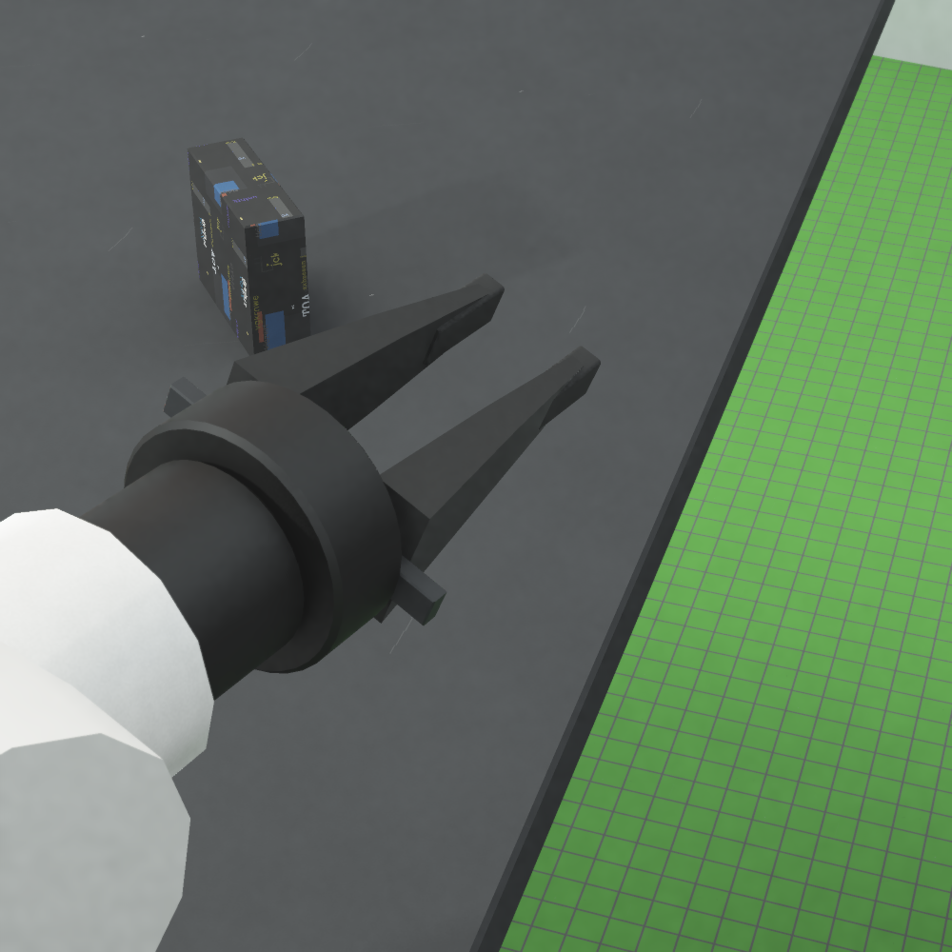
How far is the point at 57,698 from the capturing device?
1.284ft

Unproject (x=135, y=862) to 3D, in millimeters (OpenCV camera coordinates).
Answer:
(-70, 80, 409)

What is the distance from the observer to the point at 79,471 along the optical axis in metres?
0.85

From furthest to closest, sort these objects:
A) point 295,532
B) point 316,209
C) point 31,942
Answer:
point 316,209
point 295,532
point 31,942

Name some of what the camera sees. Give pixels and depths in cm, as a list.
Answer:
- box [249, 246]: 88.6 cm

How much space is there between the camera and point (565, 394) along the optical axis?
57.8 centimetres

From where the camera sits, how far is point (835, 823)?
187.9 cm

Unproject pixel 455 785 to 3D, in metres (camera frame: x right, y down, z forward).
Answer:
(-0.007, 0.109, 0.702)

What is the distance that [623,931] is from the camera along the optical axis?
1772 millimetres

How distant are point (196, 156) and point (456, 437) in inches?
17.58

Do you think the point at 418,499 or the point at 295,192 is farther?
the point at 295,192

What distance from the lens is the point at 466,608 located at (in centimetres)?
78.1

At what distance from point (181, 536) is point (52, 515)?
0.03 m

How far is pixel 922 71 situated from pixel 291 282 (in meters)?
2.53

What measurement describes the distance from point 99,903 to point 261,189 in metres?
0.55

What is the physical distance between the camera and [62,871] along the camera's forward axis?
0.39 metres

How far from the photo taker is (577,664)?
2.476ft

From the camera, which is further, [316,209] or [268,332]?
[316,209]
